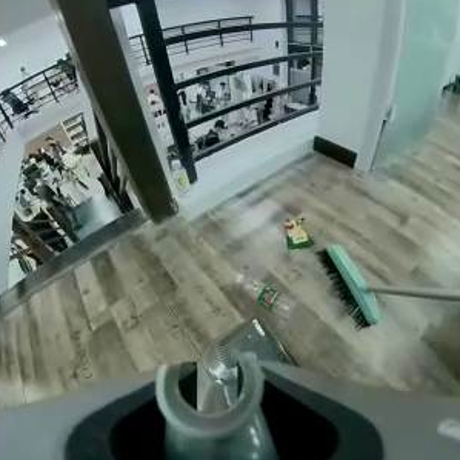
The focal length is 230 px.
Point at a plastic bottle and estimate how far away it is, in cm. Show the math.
Position in the image: (273, 300)
Edge pixels: (235, 280), (291, 310)
Apparent size = √((291 − 235)² + (310 − 280)²) = 64 px
Physical size ≈ 23.6 cm
Depth = focal length × physical size / apparent size = 230 × 23.6 / 64 = 84.8 cm
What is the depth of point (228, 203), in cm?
119.4
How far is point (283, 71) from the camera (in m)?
6.064
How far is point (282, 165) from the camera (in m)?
1.321
